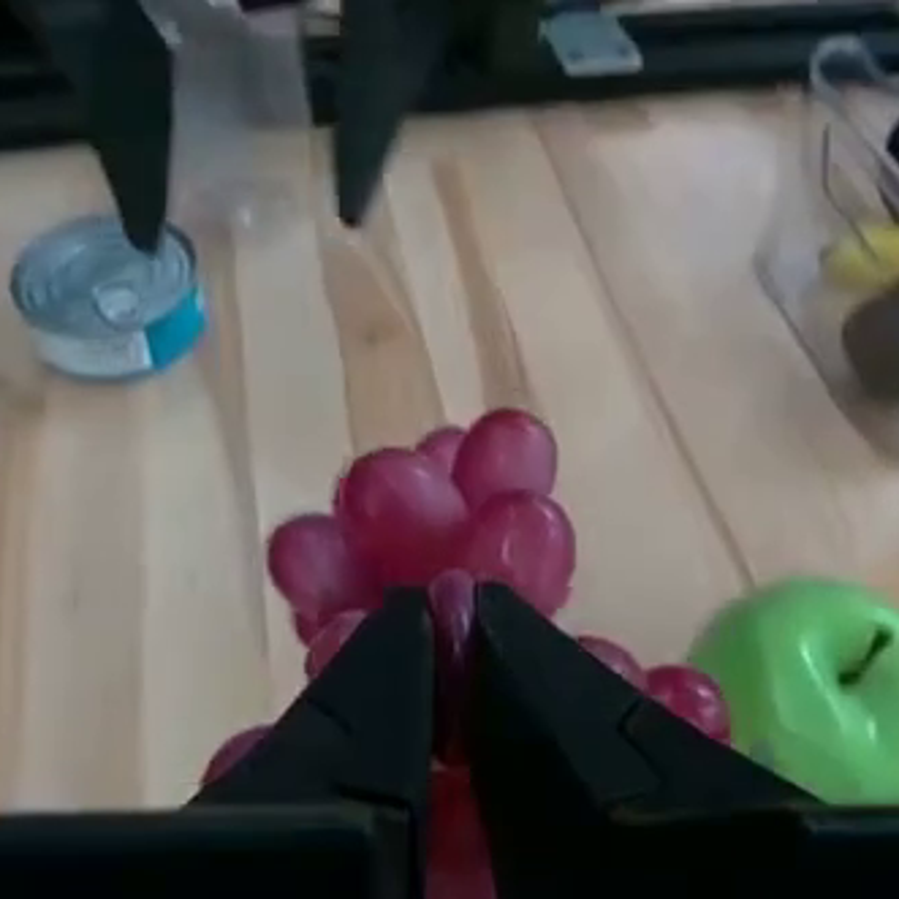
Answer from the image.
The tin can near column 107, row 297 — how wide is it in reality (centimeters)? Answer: It's about 7.7 centimeters across.
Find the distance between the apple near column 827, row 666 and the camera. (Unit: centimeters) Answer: I'd say 25.6 centimeters.
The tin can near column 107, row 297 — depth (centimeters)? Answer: Depth: 39.9 centimeters.
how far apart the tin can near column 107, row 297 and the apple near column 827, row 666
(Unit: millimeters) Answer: Looks like 321 millimeters.
